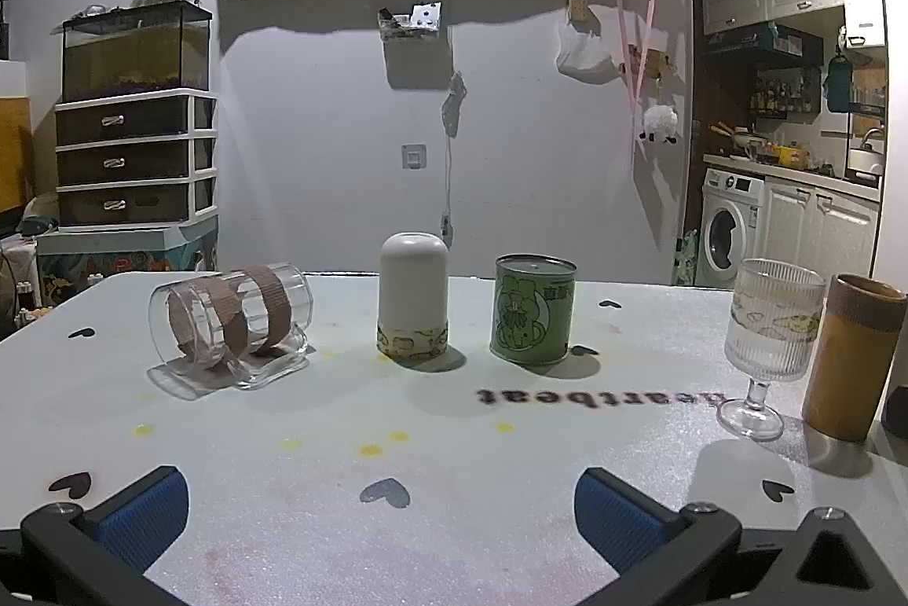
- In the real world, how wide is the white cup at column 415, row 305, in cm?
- About 5.9 cm.
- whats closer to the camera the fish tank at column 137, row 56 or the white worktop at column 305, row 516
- The white worktop.
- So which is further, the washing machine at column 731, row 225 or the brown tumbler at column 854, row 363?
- The washing machine.
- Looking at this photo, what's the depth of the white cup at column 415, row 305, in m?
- About 0.503 m.
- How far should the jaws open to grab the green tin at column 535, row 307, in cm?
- About 6.9 cm.
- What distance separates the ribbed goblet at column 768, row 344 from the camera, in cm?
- About 34.5 cm.
